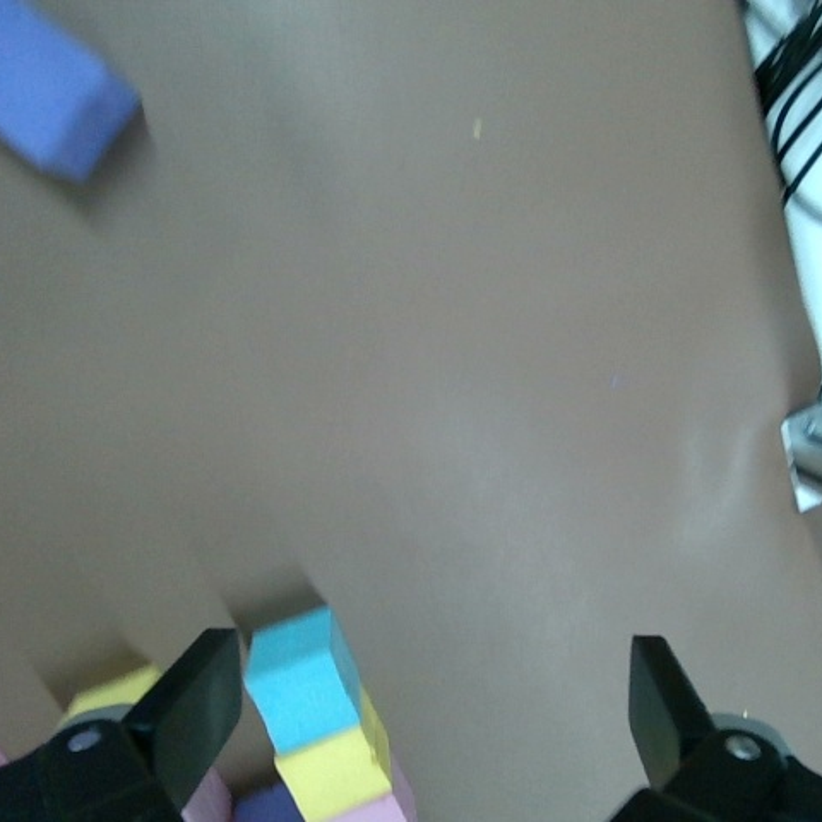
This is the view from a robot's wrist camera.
**Describe the move, relative to the hand, that would put the fingertips at the purple block seen at (11, 69). Tell me briefly.**
Looks like 22 cm left, 22 cm up and 18 cm forward.

**How far is the cyan block seen at (303, 684) from the end of the gripper fingers? Answer in a sentence.**
The cyan block seen at (303, 684) is 30 cm away.

**Straight-line distance, gripper fingertips to the yellow block seen at (341, 771)? Tell me briefly.**
roughly 33 cm

